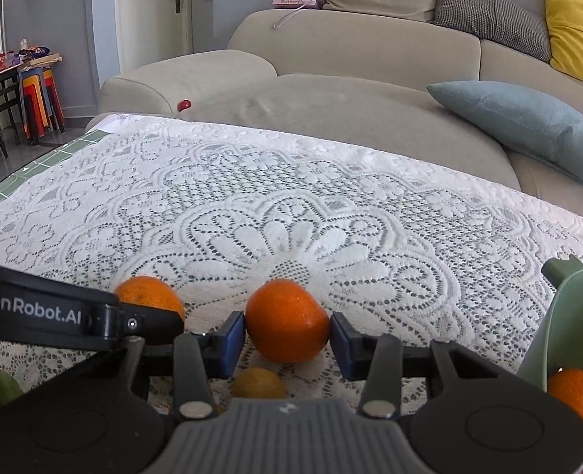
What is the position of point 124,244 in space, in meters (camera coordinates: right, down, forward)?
(-0.144, 0.006, 0.243)

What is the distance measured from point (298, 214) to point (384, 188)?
11.1 centimetres

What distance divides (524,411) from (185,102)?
788 millimetres

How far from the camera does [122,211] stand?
0.921ft

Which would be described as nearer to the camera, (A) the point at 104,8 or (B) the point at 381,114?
(B) the point at 381,114

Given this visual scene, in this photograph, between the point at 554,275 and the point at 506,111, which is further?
the point at 506,111

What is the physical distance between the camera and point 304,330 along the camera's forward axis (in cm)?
12.6

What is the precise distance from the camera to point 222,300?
20.0cm

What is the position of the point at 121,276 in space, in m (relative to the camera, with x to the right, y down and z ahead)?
(-0.129, 0.029, 0.212)

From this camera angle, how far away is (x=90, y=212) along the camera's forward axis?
0.925ft

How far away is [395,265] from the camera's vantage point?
232 millimetres

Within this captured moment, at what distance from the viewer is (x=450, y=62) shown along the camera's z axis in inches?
34.03

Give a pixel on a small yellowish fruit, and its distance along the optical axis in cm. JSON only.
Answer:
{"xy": [257, 384], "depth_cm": 13.2}

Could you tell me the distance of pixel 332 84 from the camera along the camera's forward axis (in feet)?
2.489

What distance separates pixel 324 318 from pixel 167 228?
0.184 meters

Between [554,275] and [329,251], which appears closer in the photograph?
[554,275]

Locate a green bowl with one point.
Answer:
(576,319)

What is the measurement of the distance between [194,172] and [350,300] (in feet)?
0.796

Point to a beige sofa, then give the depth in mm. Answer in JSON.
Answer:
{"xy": [334, 101], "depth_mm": 606}

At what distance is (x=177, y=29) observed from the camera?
2.254 m
